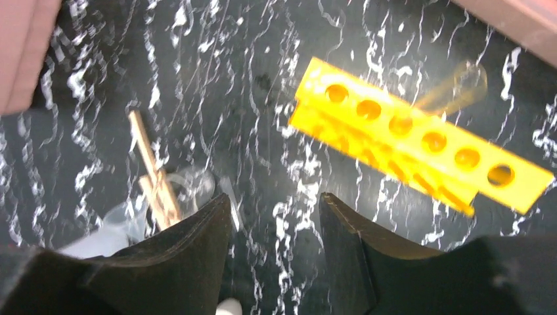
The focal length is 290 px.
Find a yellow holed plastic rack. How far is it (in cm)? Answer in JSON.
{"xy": [441, 160], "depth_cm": 25.3}
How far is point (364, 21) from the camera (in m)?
0.32
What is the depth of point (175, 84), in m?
0.38
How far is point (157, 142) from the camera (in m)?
0.41
